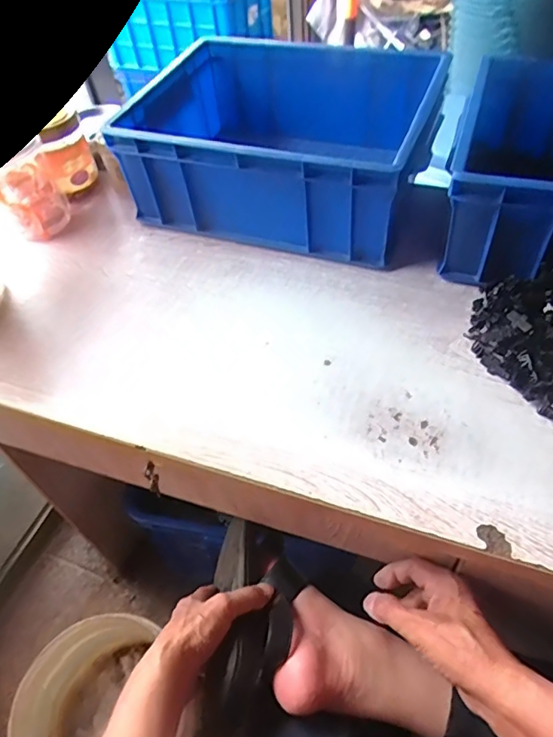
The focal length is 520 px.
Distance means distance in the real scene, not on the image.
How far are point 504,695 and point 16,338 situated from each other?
556 mm

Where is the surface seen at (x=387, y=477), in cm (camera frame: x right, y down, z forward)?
(9.1, 8.9, 42.3)

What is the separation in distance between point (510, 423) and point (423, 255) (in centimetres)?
32.0

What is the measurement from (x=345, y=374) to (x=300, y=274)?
154 millimetres

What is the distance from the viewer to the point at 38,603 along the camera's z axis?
1140 mm

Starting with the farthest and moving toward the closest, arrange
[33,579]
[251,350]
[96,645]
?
[33,579]
[96,645]
[251,350]

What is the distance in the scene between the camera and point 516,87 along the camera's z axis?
621 millimetres

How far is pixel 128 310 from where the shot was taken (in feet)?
1.897

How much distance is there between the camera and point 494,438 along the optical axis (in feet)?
1.432

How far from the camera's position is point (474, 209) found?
1.576ft

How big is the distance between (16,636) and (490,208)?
1203 millimetres

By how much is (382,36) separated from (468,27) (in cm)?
32.8

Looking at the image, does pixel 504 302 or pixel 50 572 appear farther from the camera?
pixel 50 572

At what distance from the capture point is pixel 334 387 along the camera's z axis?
48.6 centimetres

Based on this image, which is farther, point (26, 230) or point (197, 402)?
point (26, 230)

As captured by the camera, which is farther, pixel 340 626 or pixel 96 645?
pixel 96 645

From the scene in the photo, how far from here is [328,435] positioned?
0.453 meters

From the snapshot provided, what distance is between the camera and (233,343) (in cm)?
53.8

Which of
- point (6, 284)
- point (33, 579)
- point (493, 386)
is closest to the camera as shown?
point (493, 386)

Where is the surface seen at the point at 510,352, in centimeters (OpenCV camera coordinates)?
(21.4, -1.5, 47.5)

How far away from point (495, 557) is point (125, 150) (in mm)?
542

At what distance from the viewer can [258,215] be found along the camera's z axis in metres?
0.593

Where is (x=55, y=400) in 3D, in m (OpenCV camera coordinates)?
(-0.215, 0.031, 0.504)
